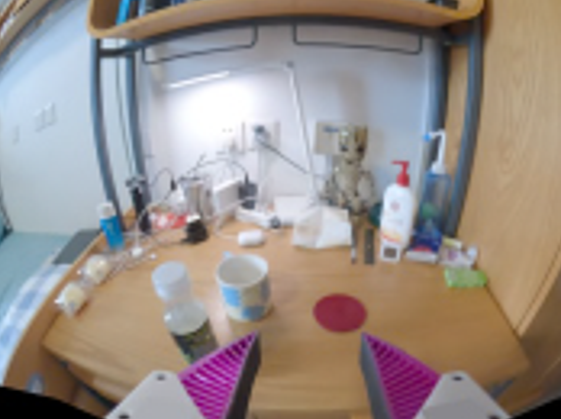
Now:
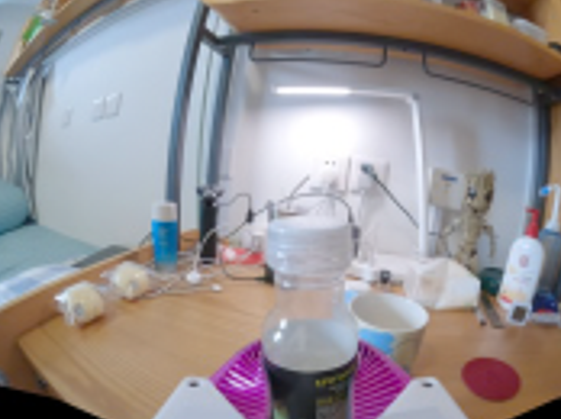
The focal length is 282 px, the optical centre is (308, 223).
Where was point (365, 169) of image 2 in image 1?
[257, 130]
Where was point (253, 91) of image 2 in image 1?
[156, 80]
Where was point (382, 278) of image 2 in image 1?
[273, 225]
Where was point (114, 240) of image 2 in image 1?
[78, 225]
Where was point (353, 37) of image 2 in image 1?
[226, 24]
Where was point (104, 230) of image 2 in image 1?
[68, 219]
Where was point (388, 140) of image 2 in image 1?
[275, 101]
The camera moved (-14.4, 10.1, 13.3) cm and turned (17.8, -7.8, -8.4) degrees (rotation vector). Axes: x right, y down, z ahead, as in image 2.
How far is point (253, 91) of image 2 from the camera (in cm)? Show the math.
In image 1: (156, 80)
Lens distortion: too large to triangulate
Estimated depth ≈ 66.6 cm
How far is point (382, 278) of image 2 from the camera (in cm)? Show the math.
In image 1: (273, 225)
Lens distortion: small
Corrected for the turn = (273, 225) rotated by (-17.8, 7.8, 8.4) degrees = (304, 313)
Parallax in x = 304 − 382 = -78 px
Pixels from centre = 304 − 308 = -4 px
Depth = (focal length × move right − pixels from centre × move ahead) / parallax = (282 × (-14.4) − (-4) × 13.3) / (-78) = (-4060.8 − (-53.2)) / (-78) = -4007.6 / (-78) = 51.4 cm
